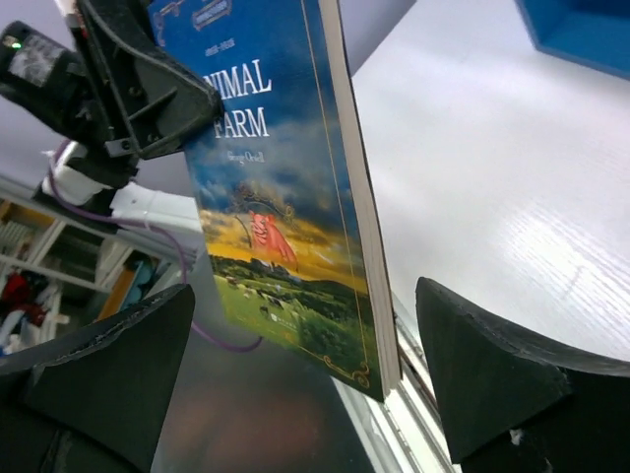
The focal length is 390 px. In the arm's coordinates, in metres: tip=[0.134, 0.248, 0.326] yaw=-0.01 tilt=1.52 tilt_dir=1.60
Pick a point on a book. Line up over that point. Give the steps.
Book: pixel (279, 168)
Spot straight below the gripper: (362, 321)
Gap right in the picture ≈ -0.005 m
Gap up in the picture ≈ 0.059 m
Picture right, in the arm's axes = (cos(yaw), sin(yaw)) = (cos(-0.01), sin(-0.01)) = (1.000, -0.010)
Picture up, in the arm's axes = (-sin(yaw), cos(yaw)) = (0.010, 1.000)
Move = gap right · picture right + gap up · picture up = -0.005 · (1.000, -0.010) + 0.059 · (0.010, 1.000) = (-0.004, 0.059) m
New position = tip + move = (0.134, 0.248) + (-0.004, 0.059) = (0.130, 0.307) m
Distance to move = √((-0.004)² + 0.059²) = 0.059 m
Lined up already (within 0.02 m)? 0.059 ≥ 0.02, so no
